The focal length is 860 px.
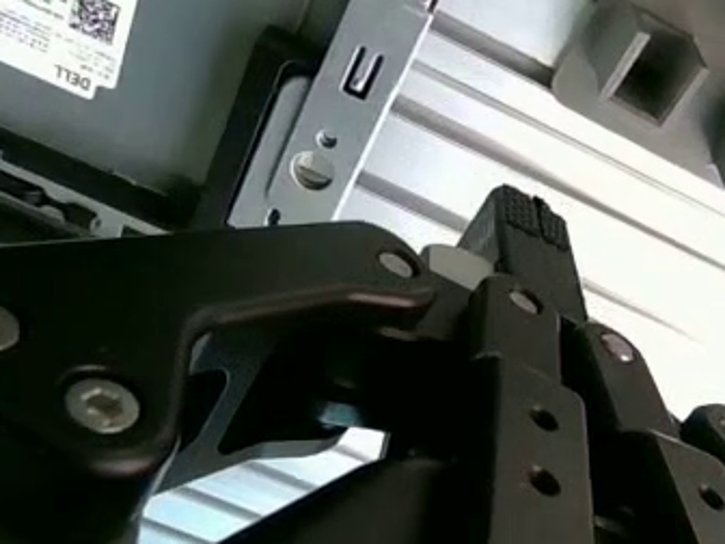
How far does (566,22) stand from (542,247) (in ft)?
0.72

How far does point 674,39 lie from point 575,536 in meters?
0.28

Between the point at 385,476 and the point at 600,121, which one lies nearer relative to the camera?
the point at 385,476

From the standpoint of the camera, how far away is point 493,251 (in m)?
0.15

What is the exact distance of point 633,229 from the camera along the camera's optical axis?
38.2 centimetres

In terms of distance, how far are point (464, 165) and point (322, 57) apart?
0.637 ft

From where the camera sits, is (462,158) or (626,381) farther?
(462,158)

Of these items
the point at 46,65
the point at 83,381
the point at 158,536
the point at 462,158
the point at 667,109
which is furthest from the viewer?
the point at 158,536

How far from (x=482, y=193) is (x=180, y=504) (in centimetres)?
27.6

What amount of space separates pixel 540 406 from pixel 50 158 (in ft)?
0.54

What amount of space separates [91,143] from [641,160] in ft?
0.78

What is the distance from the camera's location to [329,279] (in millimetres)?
106

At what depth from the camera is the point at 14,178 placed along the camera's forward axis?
218 millimetres

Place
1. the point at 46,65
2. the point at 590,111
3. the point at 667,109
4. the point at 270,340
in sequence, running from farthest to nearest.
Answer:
the point at 590,111, the point at 667,109, the point at 46,65, the point at 270,340

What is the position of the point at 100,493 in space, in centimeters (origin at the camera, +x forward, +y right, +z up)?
(7.1, -2.1, -1.8)

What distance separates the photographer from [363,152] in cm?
19.4

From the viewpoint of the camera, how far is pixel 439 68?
0.36m

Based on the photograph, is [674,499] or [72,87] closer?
[674,499]

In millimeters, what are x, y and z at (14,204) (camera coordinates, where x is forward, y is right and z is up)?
(222, -85, 17)

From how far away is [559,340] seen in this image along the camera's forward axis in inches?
4.96

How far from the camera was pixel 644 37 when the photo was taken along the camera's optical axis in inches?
11.60

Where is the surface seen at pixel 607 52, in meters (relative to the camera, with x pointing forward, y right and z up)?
(0.320, 0.093, 0.084)

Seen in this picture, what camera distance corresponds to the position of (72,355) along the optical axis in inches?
3.09
